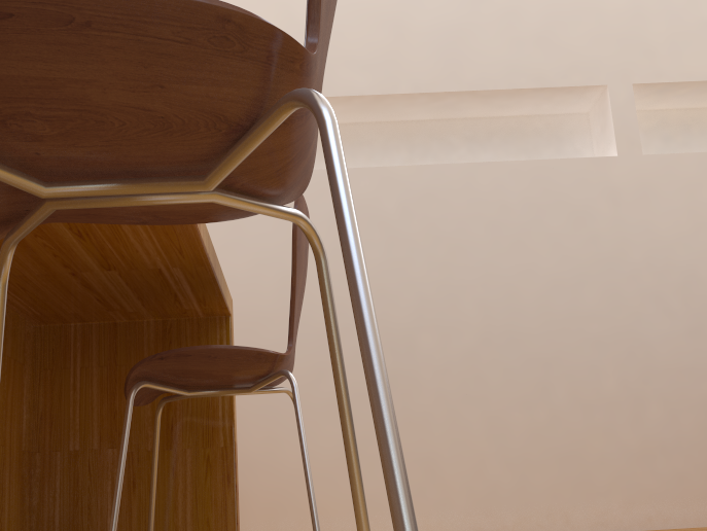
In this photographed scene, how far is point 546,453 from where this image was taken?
2.81 meters

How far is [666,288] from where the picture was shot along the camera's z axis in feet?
9.74

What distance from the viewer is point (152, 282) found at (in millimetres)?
1778

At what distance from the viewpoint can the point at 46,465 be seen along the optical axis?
199 centimetres

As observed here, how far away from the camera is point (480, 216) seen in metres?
3.00

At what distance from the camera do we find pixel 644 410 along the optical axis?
2857 millimetres

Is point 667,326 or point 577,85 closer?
point 667,326

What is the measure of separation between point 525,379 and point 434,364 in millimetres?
287

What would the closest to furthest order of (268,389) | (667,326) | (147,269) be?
(147,269) < (268,389) < (667,326)

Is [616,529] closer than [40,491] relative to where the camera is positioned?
No

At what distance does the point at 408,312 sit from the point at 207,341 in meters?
0.97

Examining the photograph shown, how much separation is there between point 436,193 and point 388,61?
502 millimetres

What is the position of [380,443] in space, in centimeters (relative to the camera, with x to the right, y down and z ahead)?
(1, 9, 47)

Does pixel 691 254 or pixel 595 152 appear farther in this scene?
pixel 595 152

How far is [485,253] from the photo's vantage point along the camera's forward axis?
9.75 ft

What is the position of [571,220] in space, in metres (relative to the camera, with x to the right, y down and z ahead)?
(0.71, -0.15, 3.02)

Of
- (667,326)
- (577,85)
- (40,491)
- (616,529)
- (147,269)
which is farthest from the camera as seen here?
(577,85)

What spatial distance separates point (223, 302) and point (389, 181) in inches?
46.4

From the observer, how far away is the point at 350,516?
8.95ft

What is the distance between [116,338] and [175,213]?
53.7 inches

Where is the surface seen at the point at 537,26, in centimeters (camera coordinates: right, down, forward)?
(64, -83, 320)

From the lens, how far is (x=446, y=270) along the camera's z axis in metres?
2.95

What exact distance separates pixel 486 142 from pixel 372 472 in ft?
4.19
